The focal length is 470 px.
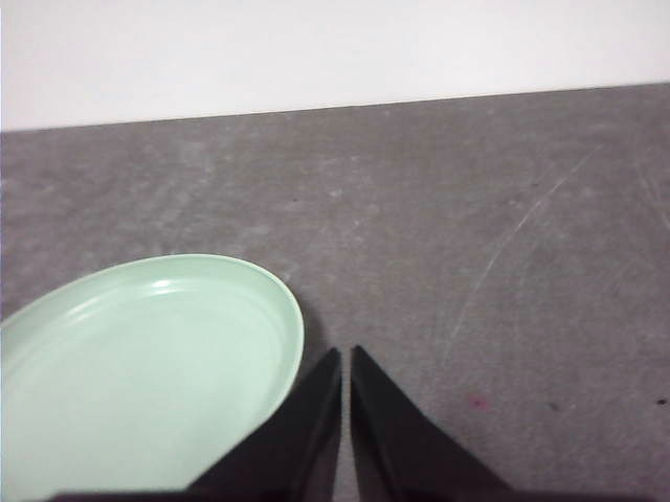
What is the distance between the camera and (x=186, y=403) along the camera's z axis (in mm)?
262

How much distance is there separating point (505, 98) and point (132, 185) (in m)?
0.502

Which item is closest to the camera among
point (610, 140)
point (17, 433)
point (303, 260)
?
point (17, 433)

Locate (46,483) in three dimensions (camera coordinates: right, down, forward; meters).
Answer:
(-0.145, 0.115, 0.231)

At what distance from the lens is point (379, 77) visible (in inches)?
26.39

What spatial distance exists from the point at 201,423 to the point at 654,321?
0.884 feet

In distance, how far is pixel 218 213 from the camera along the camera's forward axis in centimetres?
45.8

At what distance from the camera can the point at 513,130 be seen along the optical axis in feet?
1.851

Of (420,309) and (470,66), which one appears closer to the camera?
(420,309)

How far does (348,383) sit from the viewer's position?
26.8 cm

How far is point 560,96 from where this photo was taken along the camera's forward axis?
2.117 feet

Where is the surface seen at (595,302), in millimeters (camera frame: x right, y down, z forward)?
(162, 34, 305)

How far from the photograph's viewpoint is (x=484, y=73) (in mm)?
659

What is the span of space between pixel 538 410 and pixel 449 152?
34.5 centimetres

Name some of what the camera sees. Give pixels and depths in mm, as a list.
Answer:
- green plate [137,366]: 291 mm

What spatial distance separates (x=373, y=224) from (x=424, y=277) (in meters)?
0.089

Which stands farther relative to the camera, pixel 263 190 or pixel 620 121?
pixel 620 121

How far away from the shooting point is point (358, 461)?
10.9 cm
